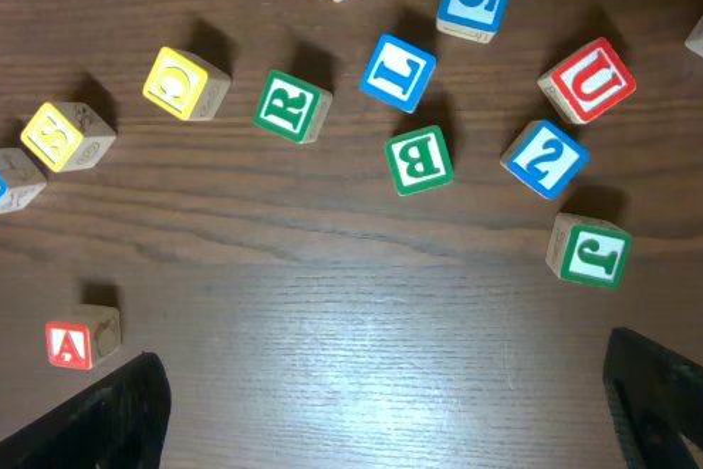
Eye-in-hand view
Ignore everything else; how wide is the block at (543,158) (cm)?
approximately 3.4 centimetres
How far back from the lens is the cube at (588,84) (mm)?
approximately 220 millimetres
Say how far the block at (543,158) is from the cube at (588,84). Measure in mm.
approximately 40 millimetres
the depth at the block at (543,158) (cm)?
approximately 22.9 centimetres
